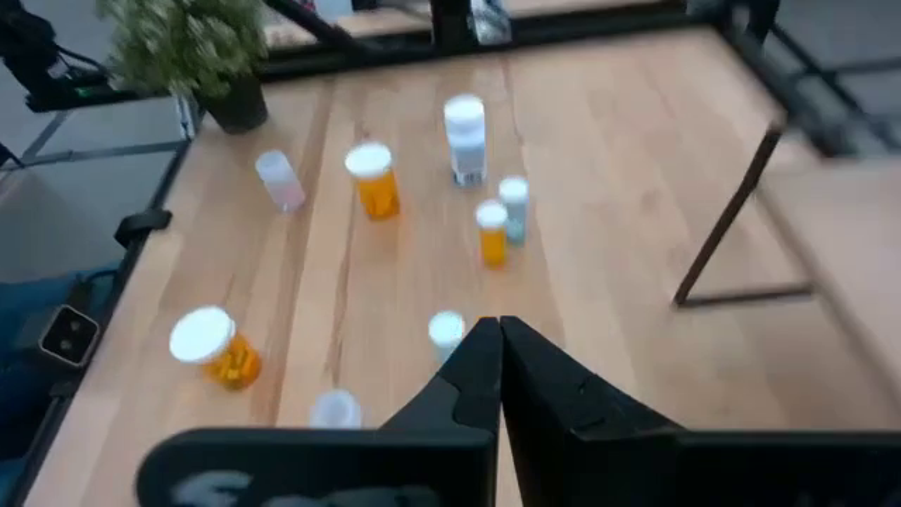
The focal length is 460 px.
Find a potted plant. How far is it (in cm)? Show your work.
Location: (189, 44)
Edge pixels: (113, 66), (254, 66)
Size in the image = 254 - 113 = 141 px
True size ≈ 14.0 cm
Depth = focal length * true size / size in the image = 460 * 14.0 / 141 = 45.7 cm
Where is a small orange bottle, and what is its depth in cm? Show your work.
Location: (207, 344)
Edge pixels: (177, 321), (260, 369)
Size in the image = sqrt((260 - 177)^2 + (369 - 321)^2) = 96 px
True size ≈ 7.5 cm
Depth = focal length * true size / size in the image = 460 * 7.5 / 96 = 35.9 cm
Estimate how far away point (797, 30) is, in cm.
209.2
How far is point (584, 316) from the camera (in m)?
0.384
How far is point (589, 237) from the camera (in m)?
0.434
